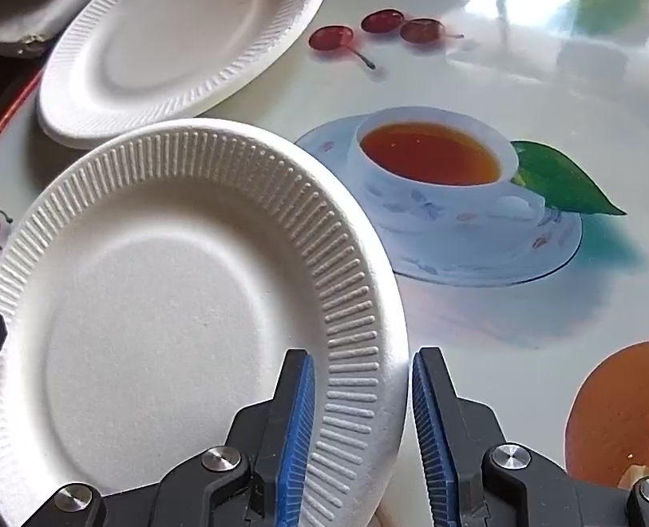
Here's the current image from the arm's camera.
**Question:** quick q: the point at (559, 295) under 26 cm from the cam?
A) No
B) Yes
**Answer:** B

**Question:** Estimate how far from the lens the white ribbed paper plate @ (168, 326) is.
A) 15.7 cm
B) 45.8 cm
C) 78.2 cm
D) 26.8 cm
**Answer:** A

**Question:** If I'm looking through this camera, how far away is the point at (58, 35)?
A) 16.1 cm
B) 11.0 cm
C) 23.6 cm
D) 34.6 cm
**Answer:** D

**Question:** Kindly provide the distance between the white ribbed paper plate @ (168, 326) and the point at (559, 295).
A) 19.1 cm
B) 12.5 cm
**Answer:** B

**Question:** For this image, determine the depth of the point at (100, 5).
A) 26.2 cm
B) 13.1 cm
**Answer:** A

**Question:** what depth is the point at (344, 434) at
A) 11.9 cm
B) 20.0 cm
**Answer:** A

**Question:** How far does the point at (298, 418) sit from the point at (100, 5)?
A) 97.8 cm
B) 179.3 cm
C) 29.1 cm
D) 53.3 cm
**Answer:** C

